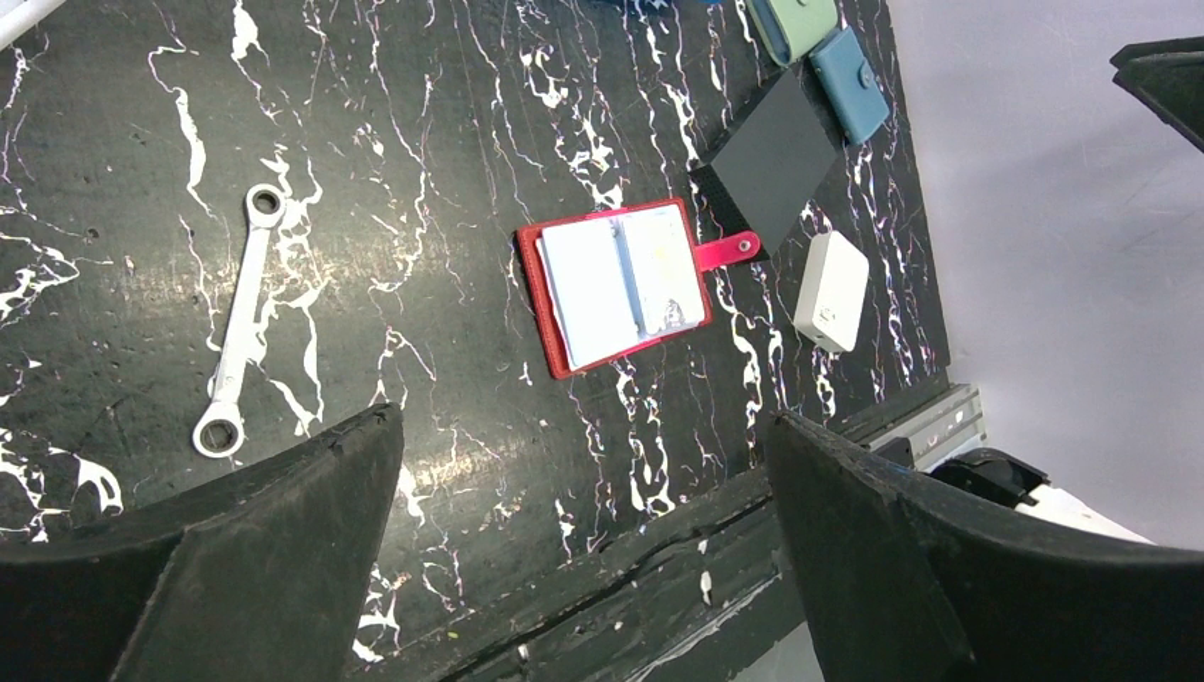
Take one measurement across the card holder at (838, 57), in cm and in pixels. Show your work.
True size ≈ 10.9 cm
Edges: (828, 38), (874, 132)
Apparent size = sqrt((874 - 828)^2 + (132 - 38)^2) = 105 px
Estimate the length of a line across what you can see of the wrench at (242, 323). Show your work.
True size ≈ 14.0 cm
Edges: (213, 456), (274, 186)
Apparent size = sqrt((274 - 213)^2 + (456 - 186)^2) = 277 px
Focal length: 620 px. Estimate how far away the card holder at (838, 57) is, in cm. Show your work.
Depth = focal length * true size / apparent size = 620 * 10.9 / 105 = 64.4 cm
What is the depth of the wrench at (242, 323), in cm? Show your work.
Depth = focal length * true size / apparent size = 620 * 14.0 / 277 = 31.3 cm
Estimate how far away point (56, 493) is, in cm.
26.3
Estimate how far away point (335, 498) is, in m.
0.113
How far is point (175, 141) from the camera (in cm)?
29.7
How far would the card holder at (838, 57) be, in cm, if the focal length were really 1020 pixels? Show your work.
Depth = focal length * true size / apparent size = 1020 * 10.9 / 105 = 105.9 cm
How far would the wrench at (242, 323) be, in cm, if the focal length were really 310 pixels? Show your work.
Depth = focal length * true size / apparent size = 310 * 14.0 / 277 = 15.7 cm
